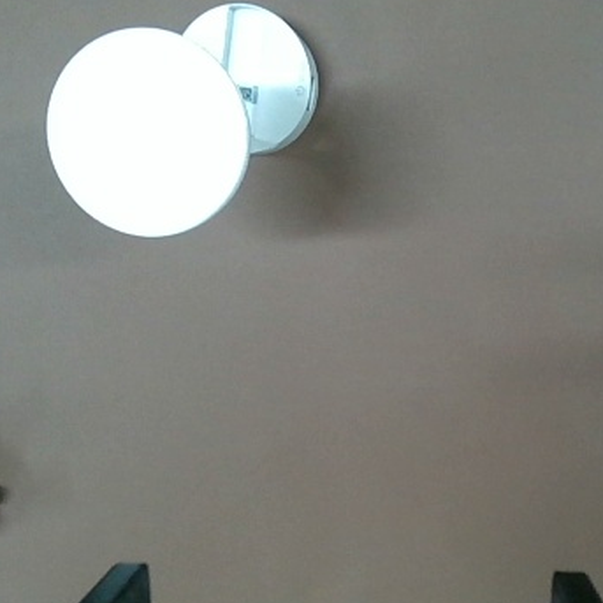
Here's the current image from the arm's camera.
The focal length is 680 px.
Would the lamp @ (160, 113) go between two walls 5 cm apart? True or false? False
distance camera the lamp @ (160, 113) 39.2 cm
